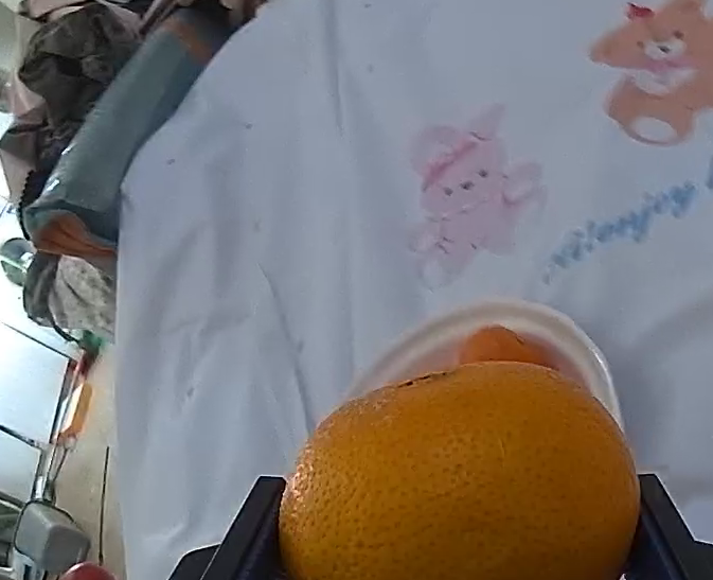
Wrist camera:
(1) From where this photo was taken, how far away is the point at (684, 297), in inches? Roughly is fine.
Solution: about 11 in
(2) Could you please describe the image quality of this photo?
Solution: Slightly soft and grainy
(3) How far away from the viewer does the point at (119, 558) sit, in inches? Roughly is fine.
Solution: about 65 in
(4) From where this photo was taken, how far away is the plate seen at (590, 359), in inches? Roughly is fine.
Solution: about 11 in
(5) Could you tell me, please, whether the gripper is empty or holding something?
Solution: The gripper is holding something between its jaws.
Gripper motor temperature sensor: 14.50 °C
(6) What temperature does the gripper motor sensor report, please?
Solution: 14.50 °C
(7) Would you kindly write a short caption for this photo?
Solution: A gripper holds an orange fruit above a white cloth printed with cartoon animals.
